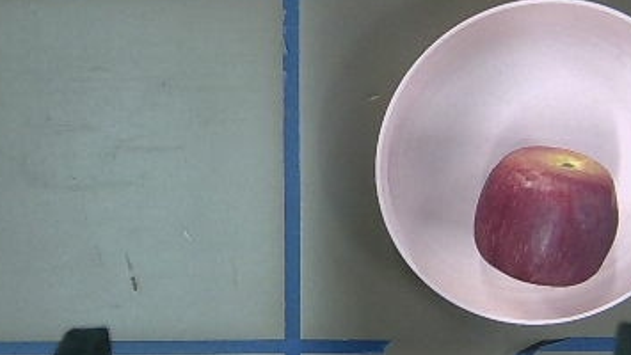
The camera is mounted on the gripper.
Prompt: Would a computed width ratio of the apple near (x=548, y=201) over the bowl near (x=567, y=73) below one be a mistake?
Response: no

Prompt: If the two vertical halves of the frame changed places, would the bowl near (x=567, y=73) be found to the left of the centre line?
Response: yes

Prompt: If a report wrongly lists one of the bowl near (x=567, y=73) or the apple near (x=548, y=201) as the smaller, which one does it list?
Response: the bowl

